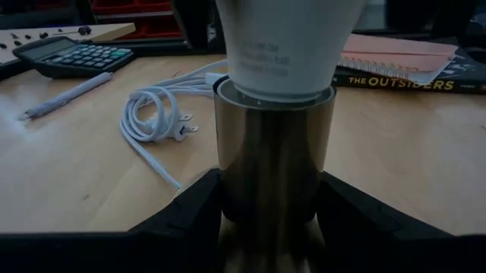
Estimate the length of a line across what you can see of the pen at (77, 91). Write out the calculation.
Real size: about 12.8 cm
Endpoints: (20, 120), (111, 74)
Size in pixels = sqrt((111 - 20)^2 + (120 - 74)^2) = 102 px
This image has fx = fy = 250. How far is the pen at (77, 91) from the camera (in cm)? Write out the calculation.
Depth = focal length * real size / size in pixels = 250 * 12.8 / 102 = 31.4 cm
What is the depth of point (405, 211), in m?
0.14
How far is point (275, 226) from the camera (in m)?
0.09
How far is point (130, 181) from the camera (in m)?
0.17
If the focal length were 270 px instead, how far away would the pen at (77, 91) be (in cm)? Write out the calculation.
Depth = focal length * real size / size in pixels = 270 * 12.8 / 102 = 33.9 cm
